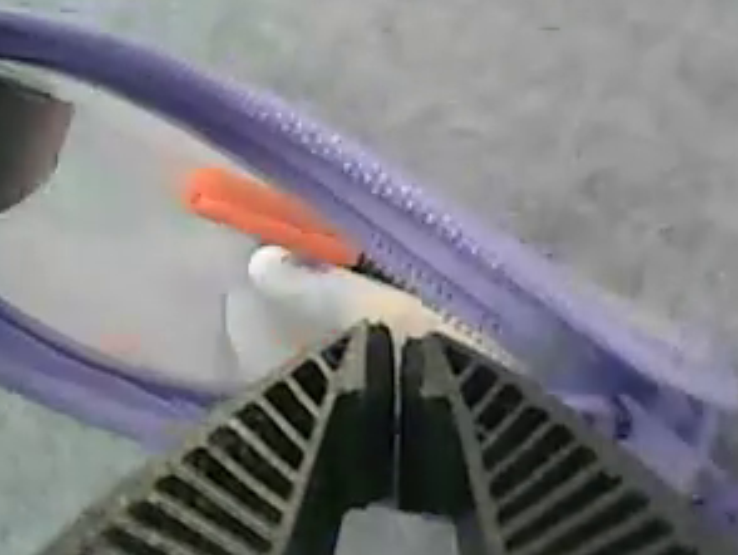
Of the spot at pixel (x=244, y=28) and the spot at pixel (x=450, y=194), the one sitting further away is the spot at pixel (x=244, y=28).
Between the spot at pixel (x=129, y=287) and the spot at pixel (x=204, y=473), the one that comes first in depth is the spot at pixel (x=204, y=473).
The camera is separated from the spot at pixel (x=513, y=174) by 36.9 cm.
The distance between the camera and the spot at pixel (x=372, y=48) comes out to 42.4 cm.
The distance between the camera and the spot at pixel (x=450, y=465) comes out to 11.7 cm.
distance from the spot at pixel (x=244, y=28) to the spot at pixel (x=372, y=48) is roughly 5.8 cm
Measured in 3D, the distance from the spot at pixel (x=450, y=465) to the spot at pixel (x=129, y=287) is 27.4 cm.
